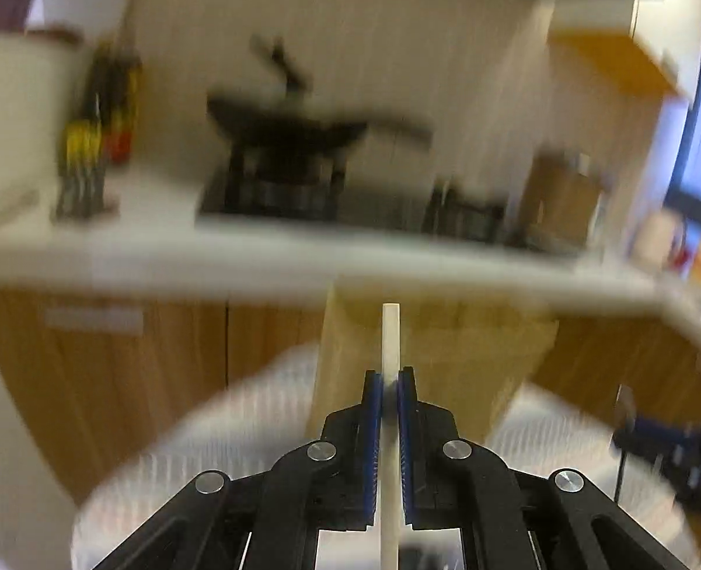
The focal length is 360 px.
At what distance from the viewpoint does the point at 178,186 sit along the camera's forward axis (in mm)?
556

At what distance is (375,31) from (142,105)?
0.628 metres

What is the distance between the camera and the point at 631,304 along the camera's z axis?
66.1 cm

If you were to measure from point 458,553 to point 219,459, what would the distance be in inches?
8.21

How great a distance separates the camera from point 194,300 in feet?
1.253

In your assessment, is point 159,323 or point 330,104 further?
point 330,104

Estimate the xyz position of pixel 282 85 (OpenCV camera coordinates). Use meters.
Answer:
(-0.184, -0.502, 0.799)

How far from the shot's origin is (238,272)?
37.1cm

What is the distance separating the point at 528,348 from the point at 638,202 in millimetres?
1378

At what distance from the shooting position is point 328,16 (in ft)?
2.402

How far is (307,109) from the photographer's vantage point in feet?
1.568

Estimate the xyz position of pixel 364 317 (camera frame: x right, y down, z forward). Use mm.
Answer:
(10, 25, 271)

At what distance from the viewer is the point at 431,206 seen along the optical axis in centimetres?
80.5

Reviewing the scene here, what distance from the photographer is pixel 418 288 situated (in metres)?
0.281

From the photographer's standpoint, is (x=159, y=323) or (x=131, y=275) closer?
(x=131, y=275)

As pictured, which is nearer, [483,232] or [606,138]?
[483,232]

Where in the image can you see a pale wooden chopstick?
(390, 338)

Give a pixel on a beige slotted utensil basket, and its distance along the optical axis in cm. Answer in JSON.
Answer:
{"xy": [438, 355], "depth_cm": 21.8}

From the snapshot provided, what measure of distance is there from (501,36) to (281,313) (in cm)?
105.6
